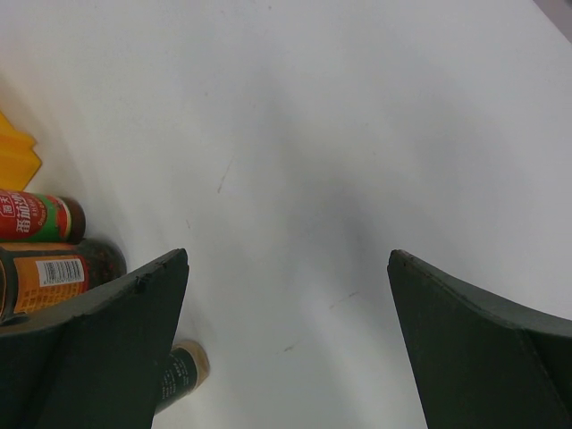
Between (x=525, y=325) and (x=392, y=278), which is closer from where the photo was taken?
(x=525, y=325)

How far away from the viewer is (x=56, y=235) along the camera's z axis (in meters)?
0.291

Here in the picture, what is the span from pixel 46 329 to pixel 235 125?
0.236 m

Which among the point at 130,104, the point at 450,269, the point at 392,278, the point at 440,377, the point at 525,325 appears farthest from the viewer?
the point at 130,104

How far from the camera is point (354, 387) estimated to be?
24.0cm

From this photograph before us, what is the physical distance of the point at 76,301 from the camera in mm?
91

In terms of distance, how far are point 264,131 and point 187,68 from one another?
3.80 inches

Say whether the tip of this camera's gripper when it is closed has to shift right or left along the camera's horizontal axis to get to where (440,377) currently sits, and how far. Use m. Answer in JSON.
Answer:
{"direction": "right", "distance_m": 0.044}

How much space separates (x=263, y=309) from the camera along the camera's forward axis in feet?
0.866

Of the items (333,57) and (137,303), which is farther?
(333,57)

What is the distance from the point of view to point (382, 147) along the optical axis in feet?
0.814

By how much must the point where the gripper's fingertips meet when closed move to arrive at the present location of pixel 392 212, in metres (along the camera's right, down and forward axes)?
(0.072, -0.020, 0.093)

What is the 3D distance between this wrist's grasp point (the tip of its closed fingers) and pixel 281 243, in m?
0.115

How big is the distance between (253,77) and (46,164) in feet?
0.746

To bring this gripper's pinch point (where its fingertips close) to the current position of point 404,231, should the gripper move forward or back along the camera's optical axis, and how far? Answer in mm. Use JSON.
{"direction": "forward", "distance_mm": 89}

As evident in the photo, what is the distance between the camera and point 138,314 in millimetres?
102

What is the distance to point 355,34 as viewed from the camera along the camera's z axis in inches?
10.25

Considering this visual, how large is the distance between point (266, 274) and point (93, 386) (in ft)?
0.616

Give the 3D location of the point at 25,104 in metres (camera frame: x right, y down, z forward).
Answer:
(-0.272, -0.116, 0.355)

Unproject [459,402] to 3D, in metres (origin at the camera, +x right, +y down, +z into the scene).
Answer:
(0.043, 0.047, 0.088)

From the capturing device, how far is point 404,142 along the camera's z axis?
244mm

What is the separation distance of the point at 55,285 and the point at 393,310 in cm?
23.1

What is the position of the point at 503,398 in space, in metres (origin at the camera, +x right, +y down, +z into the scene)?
(0.043, 0.037, 0.070)

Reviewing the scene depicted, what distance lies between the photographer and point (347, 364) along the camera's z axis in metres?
0.243

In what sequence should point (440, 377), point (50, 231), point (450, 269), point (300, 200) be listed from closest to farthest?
1. point (440, 377)
2. point (450, 269)
3. point (300, 200)
4. point (50, 231)

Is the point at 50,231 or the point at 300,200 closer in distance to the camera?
the point at 300,200
